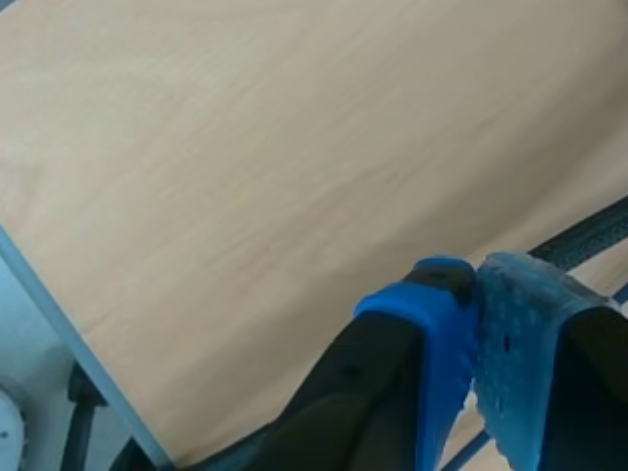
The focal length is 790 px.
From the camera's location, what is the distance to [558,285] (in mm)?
110

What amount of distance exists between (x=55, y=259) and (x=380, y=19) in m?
0.144

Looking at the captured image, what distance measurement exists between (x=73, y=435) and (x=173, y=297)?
0.829 m

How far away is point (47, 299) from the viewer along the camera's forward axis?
0.299 m

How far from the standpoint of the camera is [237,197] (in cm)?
29.2

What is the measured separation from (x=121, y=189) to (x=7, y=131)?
1.65 inches

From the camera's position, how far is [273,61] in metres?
0.280

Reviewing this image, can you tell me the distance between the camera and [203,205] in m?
0.292

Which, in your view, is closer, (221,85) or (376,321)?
(376,321)

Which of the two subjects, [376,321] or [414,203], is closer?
[376,321]

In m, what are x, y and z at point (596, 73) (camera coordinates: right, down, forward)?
(0.104, -0.060, 0.283)

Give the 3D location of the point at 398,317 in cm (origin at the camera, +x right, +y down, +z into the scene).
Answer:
(1.2, 1.1, 10.7)

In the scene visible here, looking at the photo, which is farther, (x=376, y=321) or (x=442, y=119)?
(x=442, y=119)

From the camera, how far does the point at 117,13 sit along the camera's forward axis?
0.276 meters

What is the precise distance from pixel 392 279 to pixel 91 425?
860 millimetres

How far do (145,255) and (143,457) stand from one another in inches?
3.64

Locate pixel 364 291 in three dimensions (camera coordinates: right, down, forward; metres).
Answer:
(0.020, 0.022, 0.302)

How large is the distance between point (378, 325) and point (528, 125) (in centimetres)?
20.2

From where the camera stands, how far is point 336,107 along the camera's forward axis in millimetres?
284

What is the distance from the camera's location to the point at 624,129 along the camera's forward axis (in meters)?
0.288

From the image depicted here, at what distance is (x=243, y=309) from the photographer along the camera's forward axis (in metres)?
0.303
